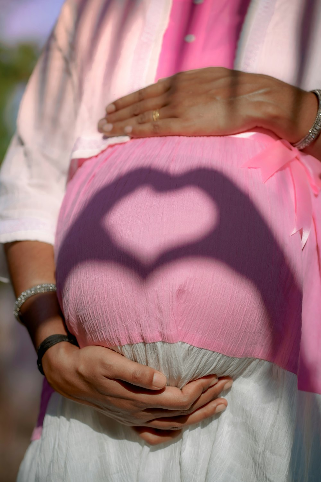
Tip to tip, the black elastic bracelet seen at (51, 343) measures about 5.6 centimetres.
The silver beaded bracelet seen at (30, 294) sits 85.1 centimetres from the camera.
The estimate for the length of the silver beaded bracelet seen at (30, 294) is 6.7 centimetres.
Seen from the camera, the black elastic bracelet seen at (51, 343) lies at a depth of 80.5 centimetres.
